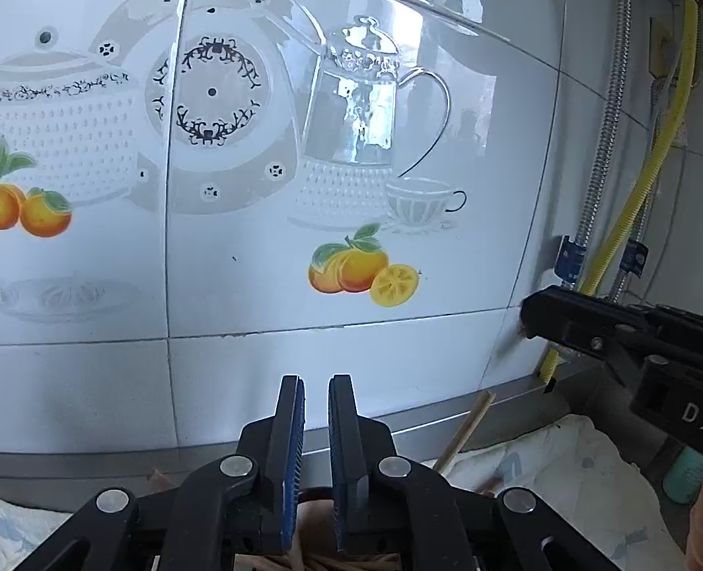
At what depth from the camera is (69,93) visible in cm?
16.9

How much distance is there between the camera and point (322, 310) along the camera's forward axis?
12.16 inches

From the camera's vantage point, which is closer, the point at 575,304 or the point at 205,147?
the point at 575,304

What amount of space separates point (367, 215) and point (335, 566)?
0.254 meters

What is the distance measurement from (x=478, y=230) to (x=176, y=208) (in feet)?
0.824

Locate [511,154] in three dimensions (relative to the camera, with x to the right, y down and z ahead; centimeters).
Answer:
(14.5, -11.6, 33.3)

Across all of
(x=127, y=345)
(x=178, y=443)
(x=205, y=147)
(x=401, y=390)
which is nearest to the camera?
(x=205, y=147)

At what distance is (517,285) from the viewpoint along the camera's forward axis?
40.8cm

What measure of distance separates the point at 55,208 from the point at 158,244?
71mm

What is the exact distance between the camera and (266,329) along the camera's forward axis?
11.57 inches

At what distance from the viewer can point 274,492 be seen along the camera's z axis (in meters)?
0.073

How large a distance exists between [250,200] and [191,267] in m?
0.058

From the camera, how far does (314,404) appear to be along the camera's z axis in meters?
0.349

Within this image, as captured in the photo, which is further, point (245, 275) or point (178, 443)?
point (178, 443)

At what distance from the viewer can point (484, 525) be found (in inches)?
2.60

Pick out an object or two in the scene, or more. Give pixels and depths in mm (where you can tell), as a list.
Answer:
- yellow hose (641,191): 357 mm
- white cloth (581,482): 447 mm
- teal bottle (684,476)

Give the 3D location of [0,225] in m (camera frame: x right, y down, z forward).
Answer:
(-0.211, -0.036, 0.176)

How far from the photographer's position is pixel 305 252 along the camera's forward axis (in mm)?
282
